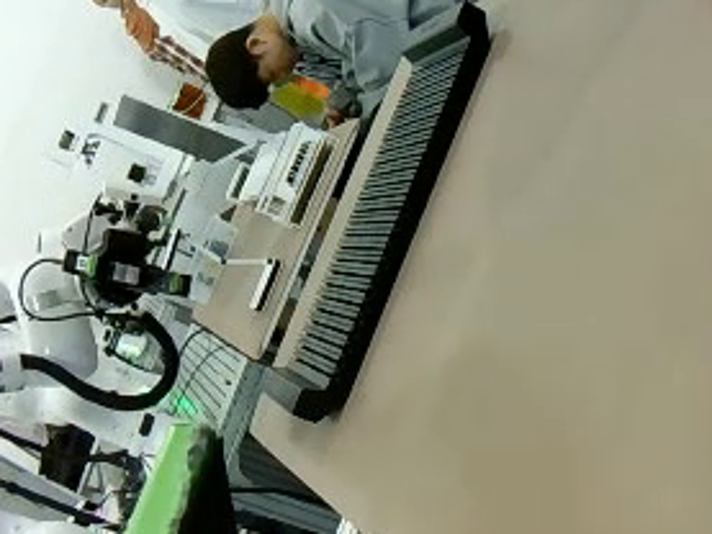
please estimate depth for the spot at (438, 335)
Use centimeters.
79.9 centimeters
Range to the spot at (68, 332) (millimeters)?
1171 millimeters
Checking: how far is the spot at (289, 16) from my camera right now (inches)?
100.9 inches
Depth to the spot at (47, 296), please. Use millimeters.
1147 millimeters
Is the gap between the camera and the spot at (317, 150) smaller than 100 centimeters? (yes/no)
No
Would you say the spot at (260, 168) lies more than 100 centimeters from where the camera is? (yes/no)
Yes
